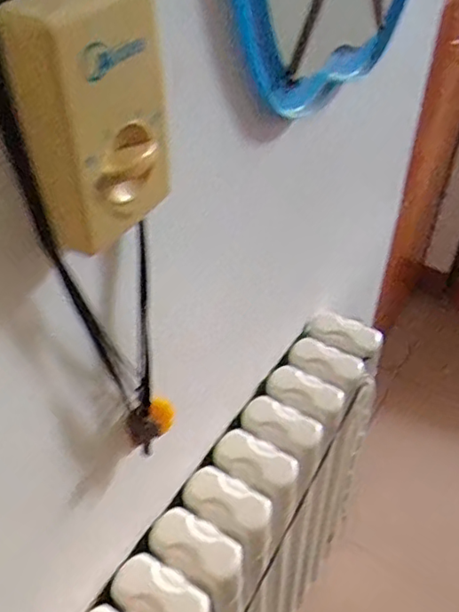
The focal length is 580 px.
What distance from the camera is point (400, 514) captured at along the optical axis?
1656 millimetres

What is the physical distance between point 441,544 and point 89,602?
138.8 cm

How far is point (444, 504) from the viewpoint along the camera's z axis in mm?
1660

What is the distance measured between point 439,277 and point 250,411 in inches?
56.59

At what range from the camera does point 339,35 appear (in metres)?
0.532

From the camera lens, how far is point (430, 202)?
1.813 metres

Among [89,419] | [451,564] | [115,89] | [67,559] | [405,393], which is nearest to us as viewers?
[115,89]

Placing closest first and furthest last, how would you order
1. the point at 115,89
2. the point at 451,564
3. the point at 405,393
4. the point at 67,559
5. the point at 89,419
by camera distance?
the point at 115,89
the point at 89,419
the point at 67,559
the point at 451,564
the point at 405,393

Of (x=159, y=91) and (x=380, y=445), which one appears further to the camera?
(x=380, y=445)

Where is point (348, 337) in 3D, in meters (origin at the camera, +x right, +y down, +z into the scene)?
(0.159, 0.043, 0.779)

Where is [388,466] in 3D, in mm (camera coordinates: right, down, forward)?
(465, 471, 1690)

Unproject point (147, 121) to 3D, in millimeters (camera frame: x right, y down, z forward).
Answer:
(-41, -93, 297)

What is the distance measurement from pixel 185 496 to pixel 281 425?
5.35 inches

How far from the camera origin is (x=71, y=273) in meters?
0.330

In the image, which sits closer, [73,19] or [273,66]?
[73,19]

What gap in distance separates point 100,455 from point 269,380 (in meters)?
0.318

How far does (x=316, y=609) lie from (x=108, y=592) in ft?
3.253

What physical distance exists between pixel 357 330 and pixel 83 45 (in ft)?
1.982

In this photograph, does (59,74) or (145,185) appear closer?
(59,74)

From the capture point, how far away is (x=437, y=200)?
1.799 m

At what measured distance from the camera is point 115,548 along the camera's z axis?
22.82 inches

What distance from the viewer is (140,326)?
0.421m

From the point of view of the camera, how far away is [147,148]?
0.305 meters
